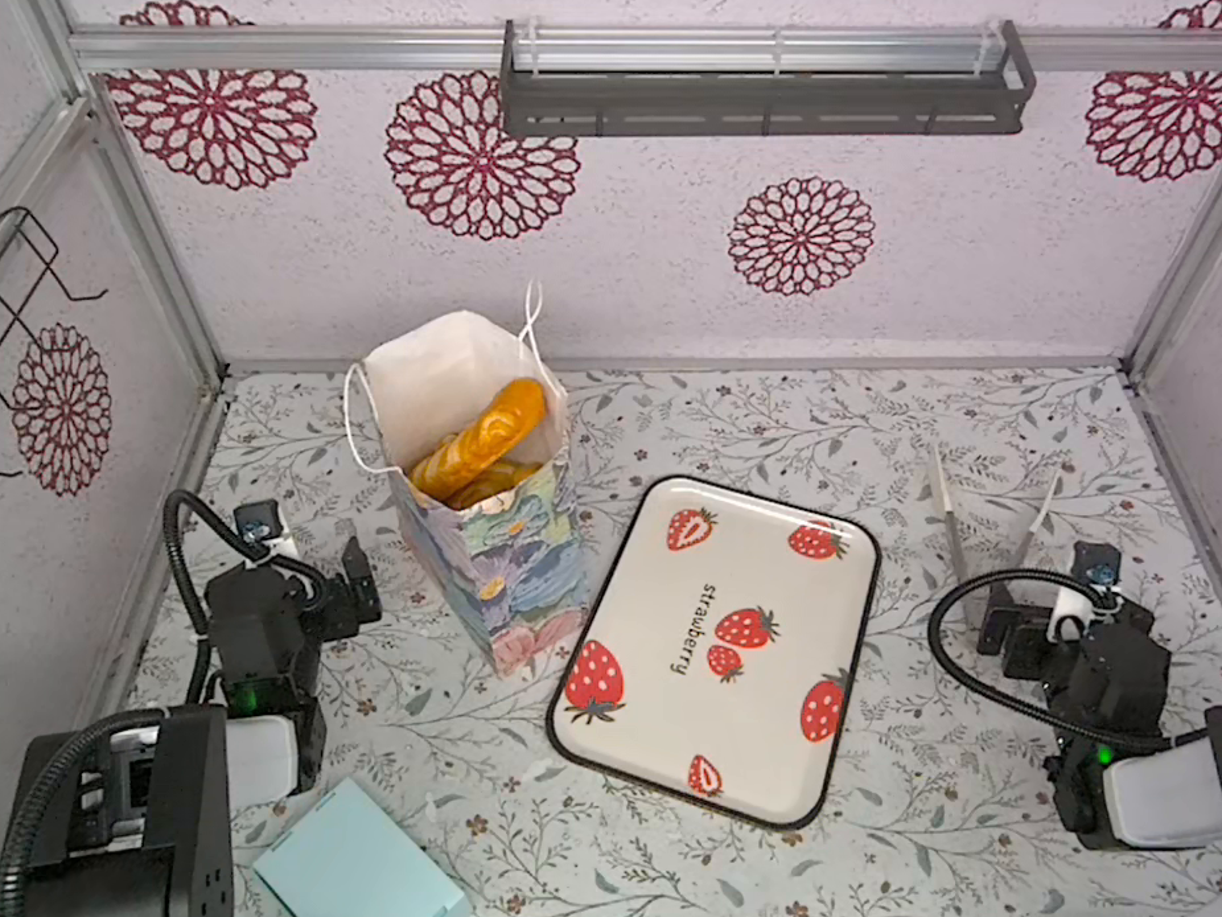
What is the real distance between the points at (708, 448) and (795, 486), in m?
0.11
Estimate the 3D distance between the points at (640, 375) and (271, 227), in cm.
46.6
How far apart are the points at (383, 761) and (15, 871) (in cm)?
51.3
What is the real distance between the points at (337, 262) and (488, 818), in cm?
65.8
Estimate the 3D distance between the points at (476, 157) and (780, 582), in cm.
55.9
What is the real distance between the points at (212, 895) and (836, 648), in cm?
64.8
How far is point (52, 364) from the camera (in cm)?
95.5
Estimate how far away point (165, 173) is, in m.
1.06
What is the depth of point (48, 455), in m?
0.95
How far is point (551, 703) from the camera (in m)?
0.94
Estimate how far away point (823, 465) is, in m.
1.14
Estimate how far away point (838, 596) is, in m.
1.02
